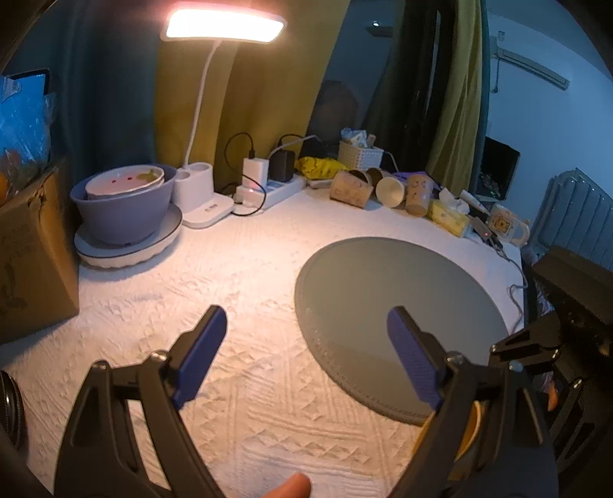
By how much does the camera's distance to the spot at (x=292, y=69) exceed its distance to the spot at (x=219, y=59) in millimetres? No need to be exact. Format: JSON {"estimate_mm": 107}
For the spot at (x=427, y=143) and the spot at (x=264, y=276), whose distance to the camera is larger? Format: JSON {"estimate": "spot at (x=427, y=143)"}
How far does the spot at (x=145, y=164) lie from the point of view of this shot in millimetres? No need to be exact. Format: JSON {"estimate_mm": 298}
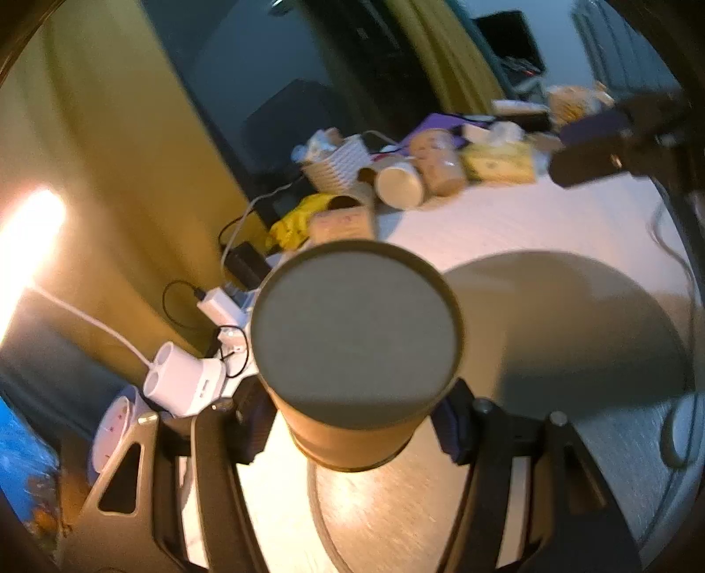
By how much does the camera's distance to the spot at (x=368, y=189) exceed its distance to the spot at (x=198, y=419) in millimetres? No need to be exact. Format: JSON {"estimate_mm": 357}
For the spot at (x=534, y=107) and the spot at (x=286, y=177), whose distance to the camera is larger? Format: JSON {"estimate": "spot at (x=286, y=177)"}
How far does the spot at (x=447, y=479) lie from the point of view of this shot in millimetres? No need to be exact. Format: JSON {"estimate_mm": 132}
